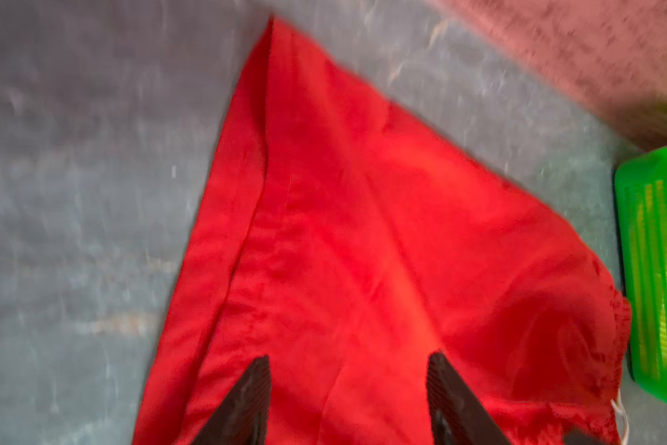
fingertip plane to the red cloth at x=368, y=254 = 11 cm.
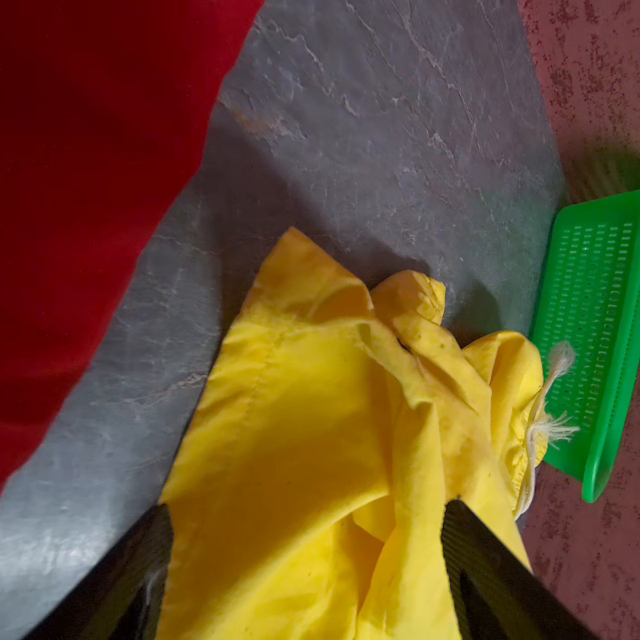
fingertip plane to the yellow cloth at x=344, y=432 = 6 cm.
